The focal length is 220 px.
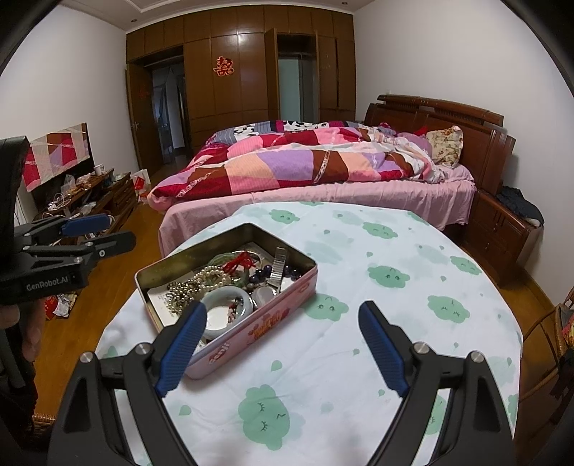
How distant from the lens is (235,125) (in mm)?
2830

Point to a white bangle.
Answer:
(225,299)

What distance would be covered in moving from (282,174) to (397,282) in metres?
0.754

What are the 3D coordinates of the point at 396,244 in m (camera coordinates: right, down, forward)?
(0.204, 0.000, 0.348)

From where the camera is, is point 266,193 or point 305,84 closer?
point 266,193

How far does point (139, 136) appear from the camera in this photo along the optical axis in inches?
99.19

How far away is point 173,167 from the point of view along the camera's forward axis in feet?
11.029

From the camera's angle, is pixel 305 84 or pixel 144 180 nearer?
pixel 144 180

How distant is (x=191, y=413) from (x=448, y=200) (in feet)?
4.855

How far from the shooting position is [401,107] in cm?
177.5

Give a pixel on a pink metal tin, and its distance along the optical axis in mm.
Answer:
(273, 323), 236 mm

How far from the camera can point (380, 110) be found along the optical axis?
6.917ft

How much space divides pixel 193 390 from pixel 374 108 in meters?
3.053

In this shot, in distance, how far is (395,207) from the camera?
997 mm

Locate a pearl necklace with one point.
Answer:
(194,283)

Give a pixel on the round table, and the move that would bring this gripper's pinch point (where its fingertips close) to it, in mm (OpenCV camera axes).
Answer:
(395, 287), offset (161, 23, 147)

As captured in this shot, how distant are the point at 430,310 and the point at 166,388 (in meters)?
0.298

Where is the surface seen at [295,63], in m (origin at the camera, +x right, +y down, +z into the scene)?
(0.269, -3.223, 2.906)

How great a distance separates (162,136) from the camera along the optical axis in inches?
139.14

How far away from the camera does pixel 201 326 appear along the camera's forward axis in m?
0.102

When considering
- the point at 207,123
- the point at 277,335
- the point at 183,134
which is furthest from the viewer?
the point at 183,134
